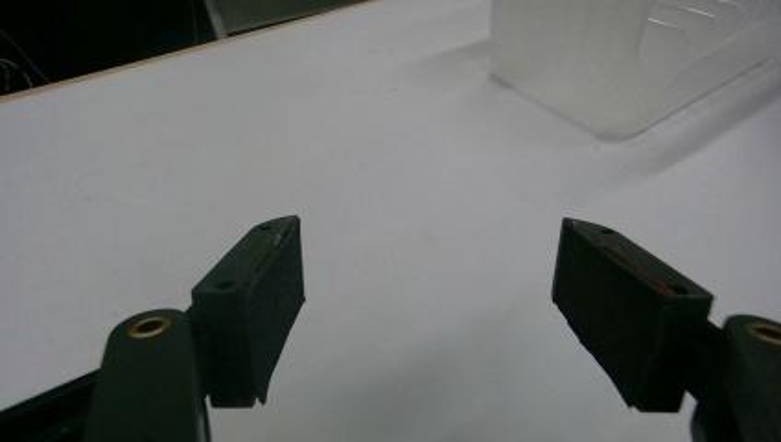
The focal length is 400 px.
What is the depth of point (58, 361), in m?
0.168
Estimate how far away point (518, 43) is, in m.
0.273
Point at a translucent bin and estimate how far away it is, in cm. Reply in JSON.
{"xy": [614, 59], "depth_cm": 22.1}
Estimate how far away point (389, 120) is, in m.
0.282
